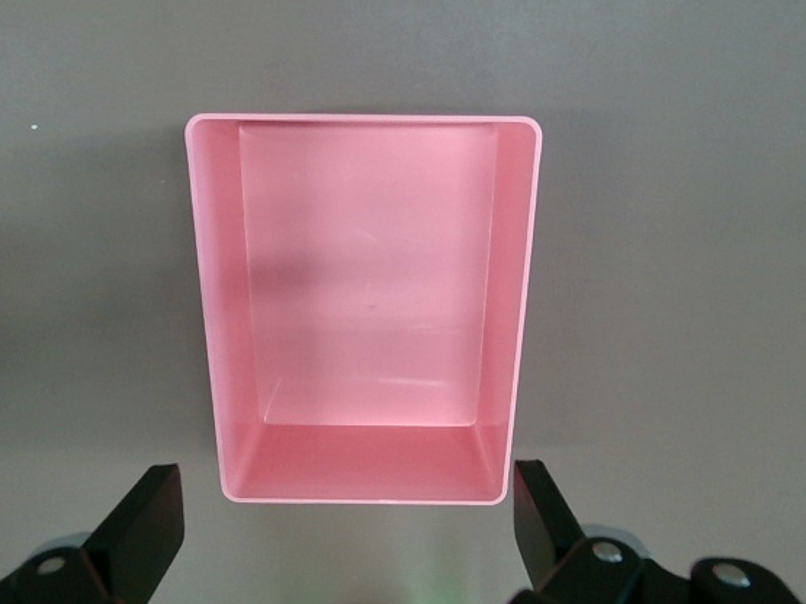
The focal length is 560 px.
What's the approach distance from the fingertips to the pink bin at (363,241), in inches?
That'd be 13.5 inches.
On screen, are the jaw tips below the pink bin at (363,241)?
Yes.
